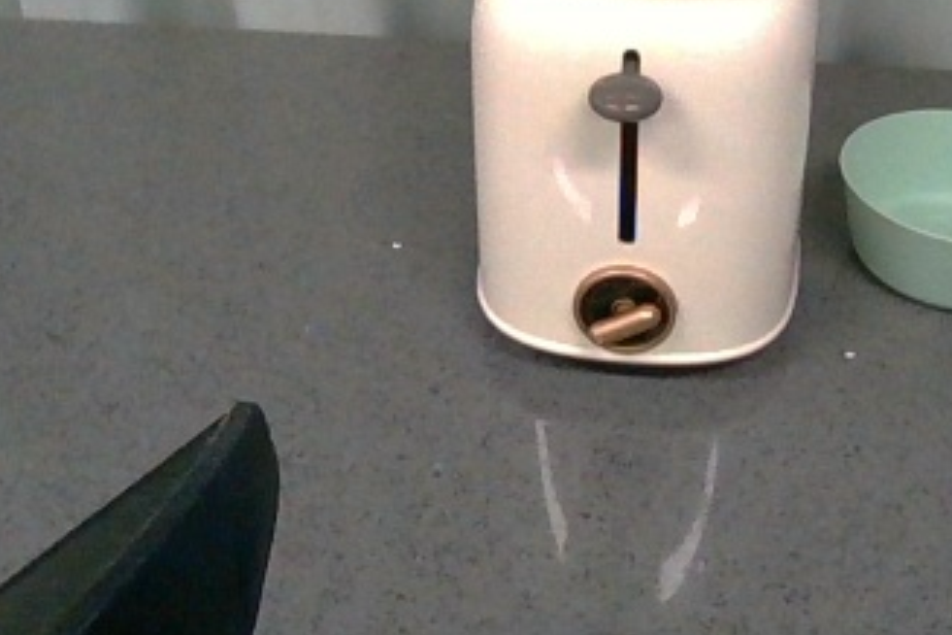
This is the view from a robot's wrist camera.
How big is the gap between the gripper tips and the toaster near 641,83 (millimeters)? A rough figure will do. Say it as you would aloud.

Two hundred ninety millimetres

